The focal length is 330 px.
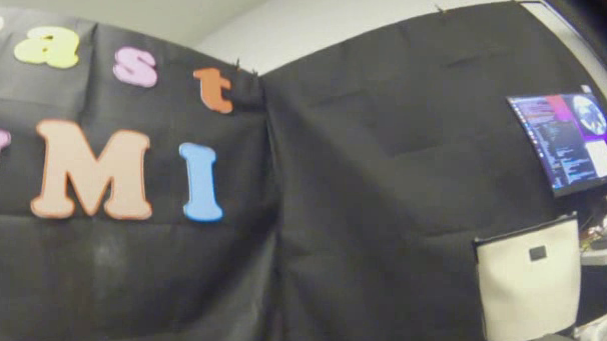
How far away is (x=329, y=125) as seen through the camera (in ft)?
4.696

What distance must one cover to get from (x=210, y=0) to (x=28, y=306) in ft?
7.990

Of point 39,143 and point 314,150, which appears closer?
point 39,143

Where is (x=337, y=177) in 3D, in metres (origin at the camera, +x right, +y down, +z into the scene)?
(0.136, 0.028, 1.327)

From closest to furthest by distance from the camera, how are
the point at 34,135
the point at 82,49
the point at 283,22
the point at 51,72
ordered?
the point at 34,135 < the point at 51,72 < the point at 82,49 < the point at 283,22

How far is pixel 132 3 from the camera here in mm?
1923

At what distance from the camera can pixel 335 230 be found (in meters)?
1.251

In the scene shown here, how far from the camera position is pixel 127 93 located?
0.985 meters

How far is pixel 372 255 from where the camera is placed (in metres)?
1.146

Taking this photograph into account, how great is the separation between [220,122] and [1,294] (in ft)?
3.437

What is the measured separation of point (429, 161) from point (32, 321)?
53.18 inches

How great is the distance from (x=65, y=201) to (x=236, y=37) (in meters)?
1.908

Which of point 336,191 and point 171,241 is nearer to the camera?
point 171,241

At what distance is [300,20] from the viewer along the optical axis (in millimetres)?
1861

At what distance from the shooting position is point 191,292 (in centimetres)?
87.1

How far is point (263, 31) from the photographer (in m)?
2.015

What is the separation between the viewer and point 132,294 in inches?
28.27

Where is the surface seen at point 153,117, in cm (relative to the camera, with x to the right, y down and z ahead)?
(-48.6, -22.7, 102.8)

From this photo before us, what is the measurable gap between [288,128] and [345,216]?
0.550 meters

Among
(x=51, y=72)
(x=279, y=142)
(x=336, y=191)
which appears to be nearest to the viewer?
(x=51, y=72)

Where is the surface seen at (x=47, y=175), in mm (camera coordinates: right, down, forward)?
(-632, -21, 650)

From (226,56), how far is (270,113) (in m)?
0.846

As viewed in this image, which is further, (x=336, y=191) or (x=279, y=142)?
(x=279, y=142)
